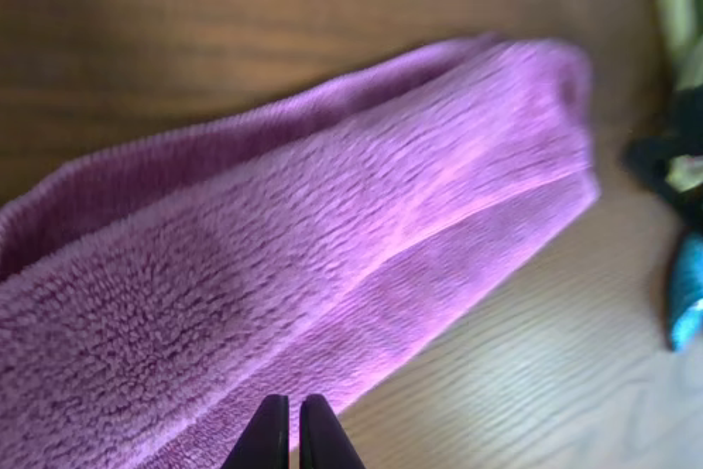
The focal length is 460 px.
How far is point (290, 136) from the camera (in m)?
0.176
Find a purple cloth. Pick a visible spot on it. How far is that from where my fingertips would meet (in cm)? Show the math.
Where the fingertips would meet: pixel (287, 417), depth ≈ 9.5 cm
Purple cloth: pixel (239, 260), depth ≈ 12.8 cm
Ahead = object depth − fingertip depth = 12.8 − 9.5 = 3.3 cm
Right of the fingertips ≈ -1.4 cm
Down from the fingertips ≈ -3.2 cm
Distance = √(ahead² + right² + down²) = √(3.3² + (-1.4)² + (-3.2)²) = 4.8 cm
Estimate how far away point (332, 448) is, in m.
0.069
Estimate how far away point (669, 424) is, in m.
0.365
